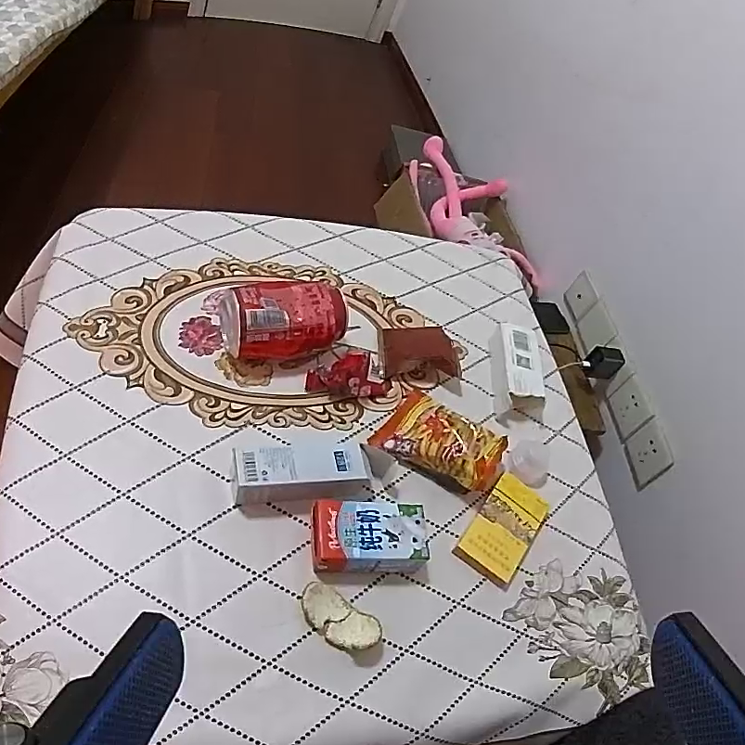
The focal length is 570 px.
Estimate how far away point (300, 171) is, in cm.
141.1
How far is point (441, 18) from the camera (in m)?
1.660
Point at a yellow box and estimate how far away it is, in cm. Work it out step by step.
Pixel: (500, 534)
Opposite edges: (479, 512), (530, 545)
Size in pixels = √((530 - 479)² + (545 - 512)²) = 61 px
True size ≈ 5.4 cm
Depth = focal length · true size / size in pixels = 570 · 5.4 / 61 = 50.5 cm
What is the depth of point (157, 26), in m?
1.697
